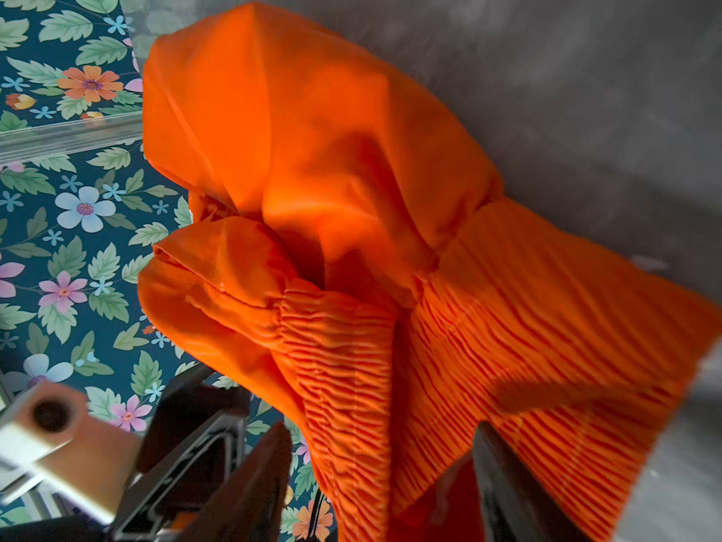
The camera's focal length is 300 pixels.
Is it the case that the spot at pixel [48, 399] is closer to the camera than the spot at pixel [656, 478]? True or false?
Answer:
False
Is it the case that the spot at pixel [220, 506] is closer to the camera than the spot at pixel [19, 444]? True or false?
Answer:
True
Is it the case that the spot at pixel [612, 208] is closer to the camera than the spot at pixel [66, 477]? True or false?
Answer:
True
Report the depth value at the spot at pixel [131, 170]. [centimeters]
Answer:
Close to 67.3 centimeters.
